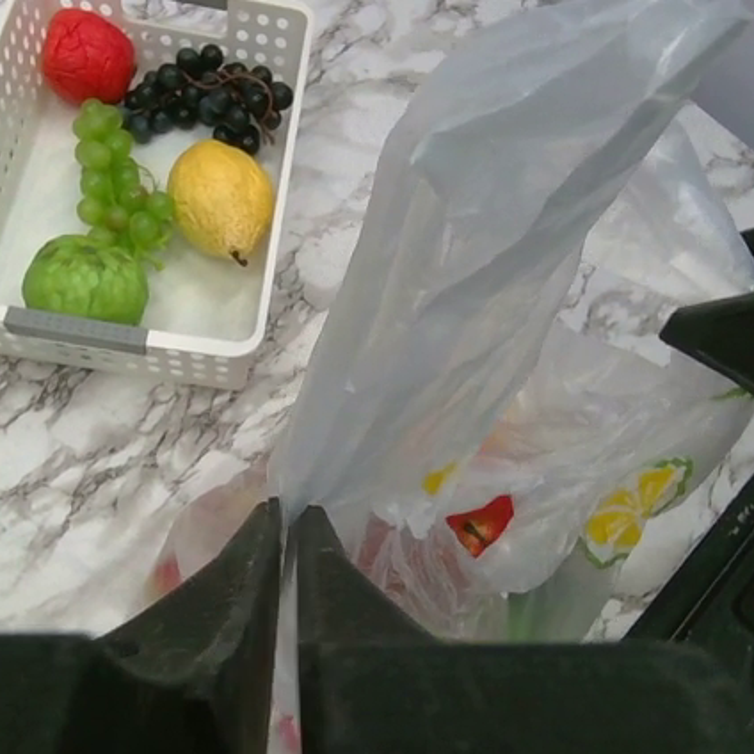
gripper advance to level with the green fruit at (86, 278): 25.5 centimeters
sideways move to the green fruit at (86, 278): left by 13.2 centimeters
